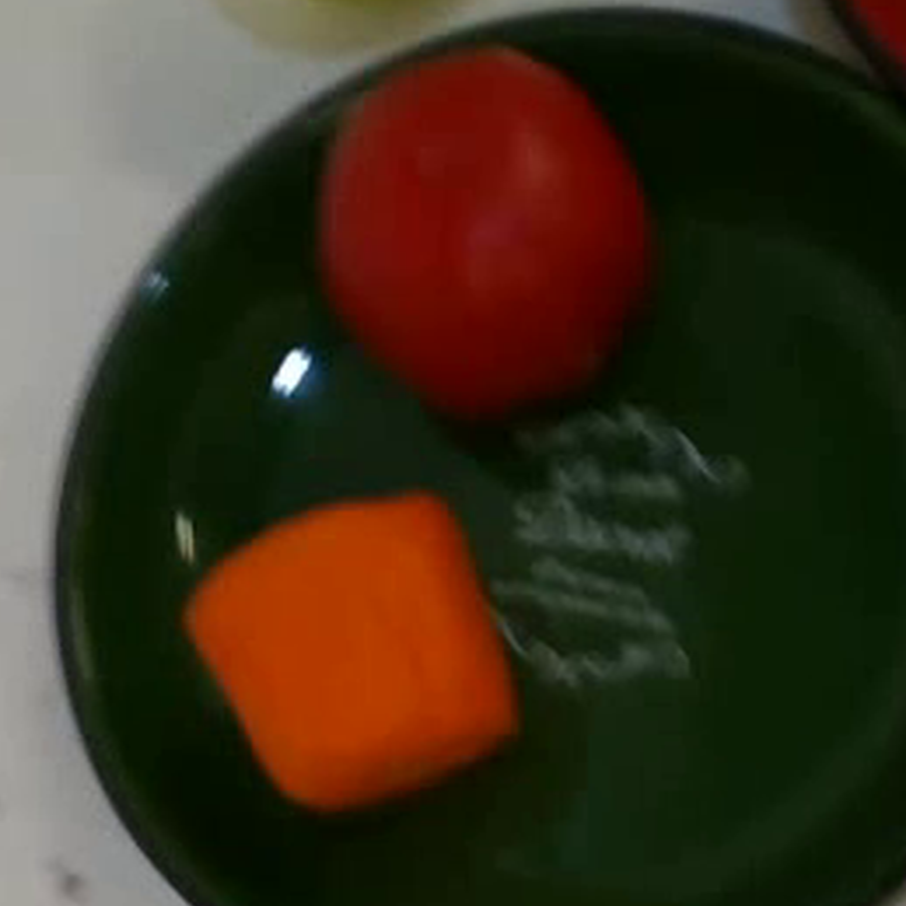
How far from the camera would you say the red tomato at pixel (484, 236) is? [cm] 42.8 centimeters
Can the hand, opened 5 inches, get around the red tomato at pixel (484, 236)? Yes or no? yes
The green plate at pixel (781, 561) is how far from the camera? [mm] 454 millimeters
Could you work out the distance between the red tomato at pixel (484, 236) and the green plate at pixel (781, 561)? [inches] 3.7 inches
